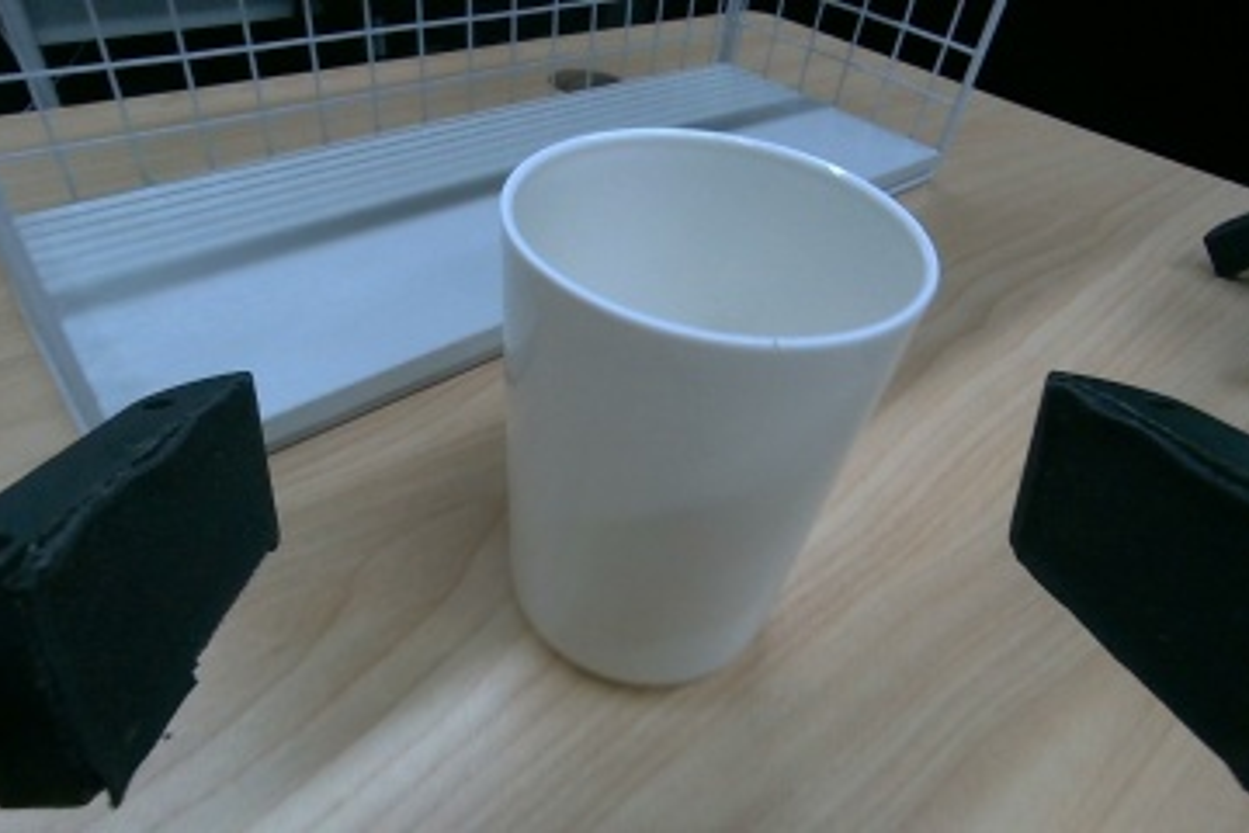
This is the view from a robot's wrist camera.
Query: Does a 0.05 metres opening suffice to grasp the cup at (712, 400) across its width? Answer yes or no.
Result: no
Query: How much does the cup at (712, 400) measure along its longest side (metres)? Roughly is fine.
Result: approximately 0.12 metres
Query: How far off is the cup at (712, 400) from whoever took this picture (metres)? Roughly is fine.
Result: approximately 0.11 metres
